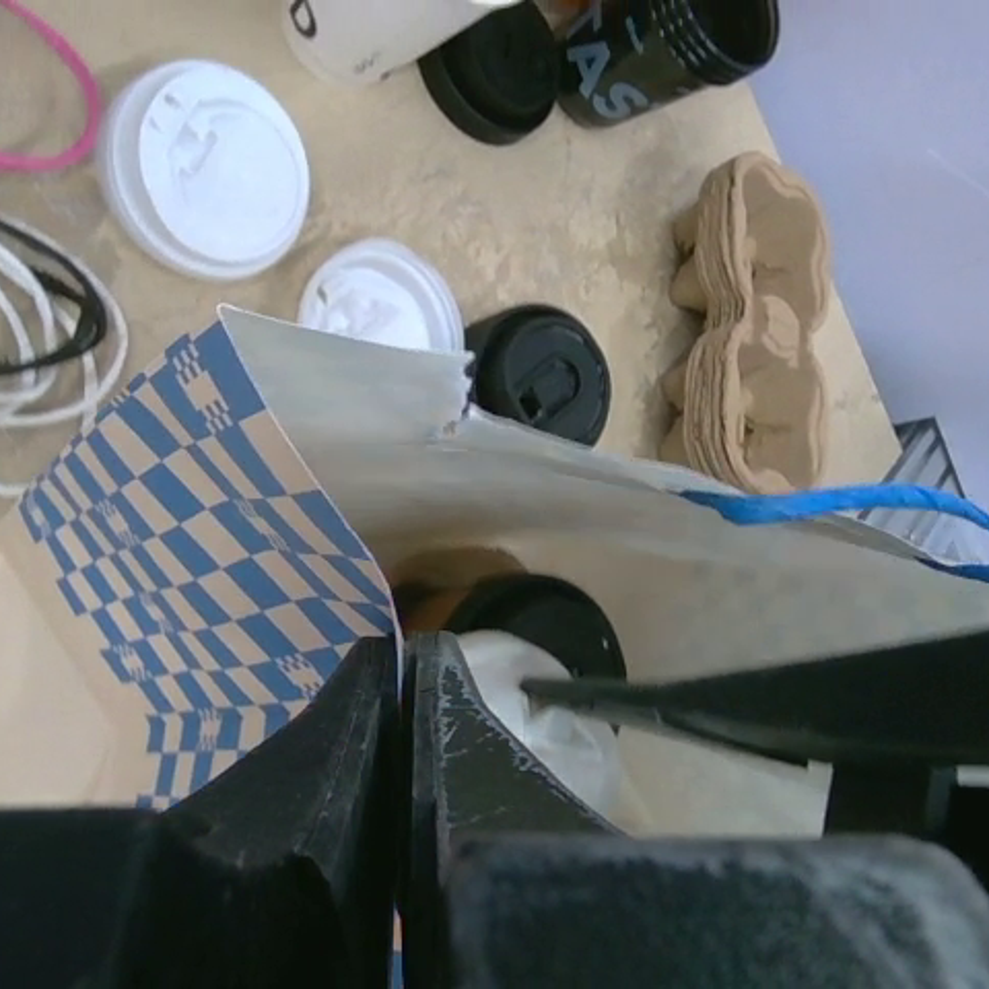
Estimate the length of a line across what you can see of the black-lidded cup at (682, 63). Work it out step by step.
Real size: about 11.1 cm
Edge pixels: (563, 63), (767, 63)
Apparent size = 767 - 563 = 204 px
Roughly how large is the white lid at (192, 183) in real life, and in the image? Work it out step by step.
Real size: about 8.6 cm
Edge pixels: (135, 241), (275, 101)
Apparent size = sqrt((275 - 135)^2 + (241 - 101)^2) = 198 px
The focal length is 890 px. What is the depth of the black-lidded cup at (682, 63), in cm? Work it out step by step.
Distance from the camera = focal length * real size / apparent size = 890 * 11.1 / 204 = 48.4 cm
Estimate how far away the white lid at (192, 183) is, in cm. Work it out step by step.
Distance from the camera = focal length * real size / apparent size = 890 * 8.6 / 198 = 38.7 cm
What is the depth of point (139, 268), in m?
0.374
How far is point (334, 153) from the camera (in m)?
0.436
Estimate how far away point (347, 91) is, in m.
0.443
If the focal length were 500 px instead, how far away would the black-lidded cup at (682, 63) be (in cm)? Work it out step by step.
Distance from the camera = focal length * real size / apparent size = 500 * 11.1 / 204 = 27.2 cm
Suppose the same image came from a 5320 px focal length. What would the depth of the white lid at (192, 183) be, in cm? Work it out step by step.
Distance from the camera = focal length * real size / apparent size = 5320 * 8.6 / 198 = 231.1 cm
